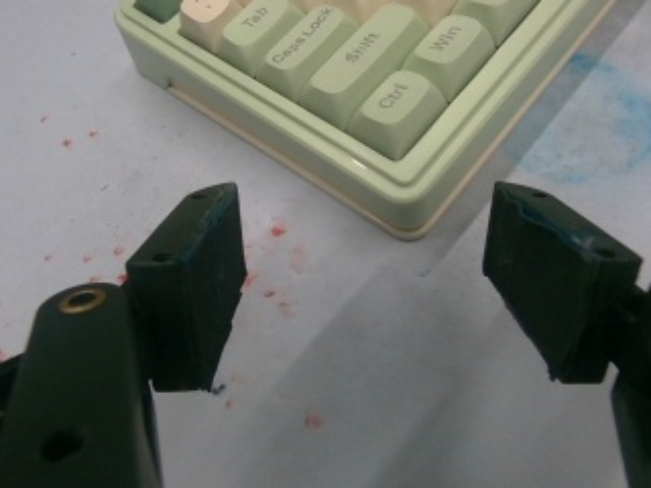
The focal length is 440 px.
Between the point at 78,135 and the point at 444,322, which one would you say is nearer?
the point at 444,322

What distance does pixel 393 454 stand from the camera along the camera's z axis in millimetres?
106

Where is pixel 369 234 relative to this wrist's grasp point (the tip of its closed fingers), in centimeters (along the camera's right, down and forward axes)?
(0.4, 0.2, 2.5)

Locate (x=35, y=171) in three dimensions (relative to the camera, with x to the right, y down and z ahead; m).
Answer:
(-0.119, -0.030, 0.184)

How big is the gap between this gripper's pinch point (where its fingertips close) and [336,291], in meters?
0.028

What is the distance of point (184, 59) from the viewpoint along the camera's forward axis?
14.9 centimetres

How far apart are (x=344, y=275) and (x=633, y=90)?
0.104m

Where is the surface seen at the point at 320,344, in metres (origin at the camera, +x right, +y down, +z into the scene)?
(-0.001, 0.028, 0.122)

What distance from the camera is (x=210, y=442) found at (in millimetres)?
118

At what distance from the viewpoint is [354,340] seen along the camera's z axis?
4.73 inches

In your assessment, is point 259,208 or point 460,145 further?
point 259,208

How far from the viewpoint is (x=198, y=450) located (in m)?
0.118

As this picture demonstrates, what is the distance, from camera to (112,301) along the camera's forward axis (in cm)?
7.4

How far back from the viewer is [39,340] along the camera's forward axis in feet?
0.218

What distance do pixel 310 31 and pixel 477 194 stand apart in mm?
70

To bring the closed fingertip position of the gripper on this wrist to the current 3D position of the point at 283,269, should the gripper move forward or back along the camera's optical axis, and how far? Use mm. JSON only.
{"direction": "forward", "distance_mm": 28}

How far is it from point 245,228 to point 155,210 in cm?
3.7

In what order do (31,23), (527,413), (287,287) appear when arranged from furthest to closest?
(31,23) → (287,287) → (527,413)

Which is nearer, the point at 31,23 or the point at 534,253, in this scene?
the point at 534,253

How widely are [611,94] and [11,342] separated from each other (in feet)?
0.683

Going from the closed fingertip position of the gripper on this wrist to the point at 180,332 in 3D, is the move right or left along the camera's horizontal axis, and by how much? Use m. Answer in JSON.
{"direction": "left", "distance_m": 0.034}

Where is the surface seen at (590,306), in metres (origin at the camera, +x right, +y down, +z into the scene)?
(0.044, 0.010, 0.071)

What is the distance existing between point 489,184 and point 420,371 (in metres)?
0.059

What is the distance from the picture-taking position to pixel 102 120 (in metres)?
0.188

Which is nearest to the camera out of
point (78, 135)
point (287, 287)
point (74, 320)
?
point (74, 320)

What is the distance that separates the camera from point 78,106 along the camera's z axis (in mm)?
196
